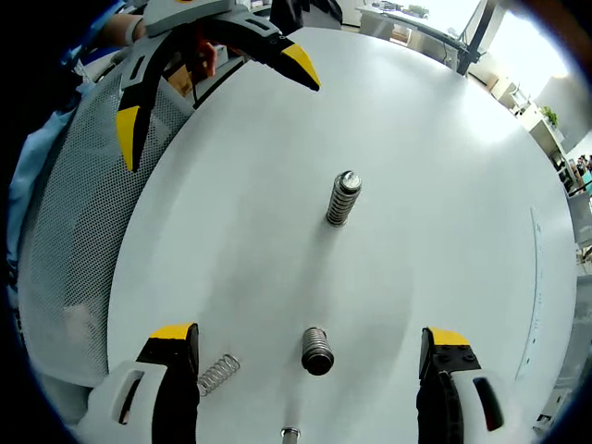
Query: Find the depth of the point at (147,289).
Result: It's 5.6 inches away.
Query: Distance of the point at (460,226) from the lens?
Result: Approximately 6.1 inches.
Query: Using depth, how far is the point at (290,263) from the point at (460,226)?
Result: The distance is about 6.8 inches.
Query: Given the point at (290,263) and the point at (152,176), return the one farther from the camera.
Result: It's the point at (152,176).
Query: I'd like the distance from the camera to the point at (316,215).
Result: I'd estimate 6.3 inches.
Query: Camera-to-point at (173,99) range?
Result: The camera is 7.0 inches from the point at (173,99).
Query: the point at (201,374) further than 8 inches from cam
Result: no
